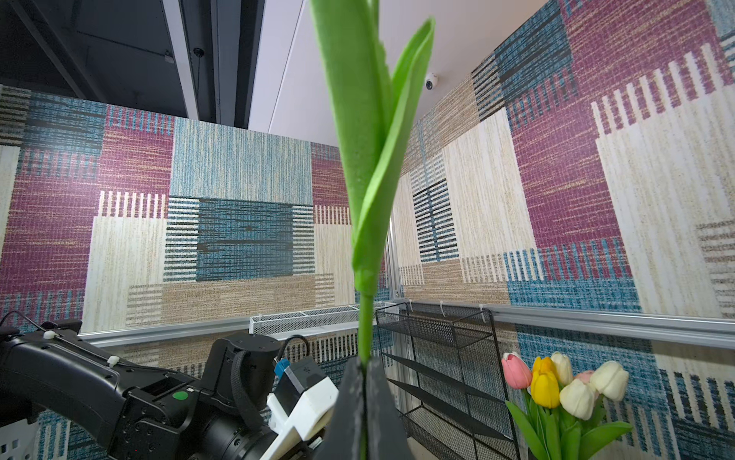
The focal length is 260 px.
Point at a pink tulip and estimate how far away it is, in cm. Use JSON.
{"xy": [519, 376], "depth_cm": 39.0}
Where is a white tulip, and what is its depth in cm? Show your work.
Position in the image: (608, 379)
Opposite edges: (601, 393), (623, 368)
Size in the image = sqrt((623 - 601)**2 + (393 - 368)**2) = 33 px
Actual size ~ 3.9 cm
Depth = focal length * actual size / size in the image = 260 * 3.9 / 33 = 30.7 cm
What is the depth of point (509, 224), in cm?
58.2
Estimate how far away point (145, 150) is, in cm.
67.6
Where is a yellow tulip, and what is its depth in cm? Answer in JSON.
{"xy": [544, 384], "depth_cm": 35.5}
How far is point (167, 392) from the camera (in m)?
0.285
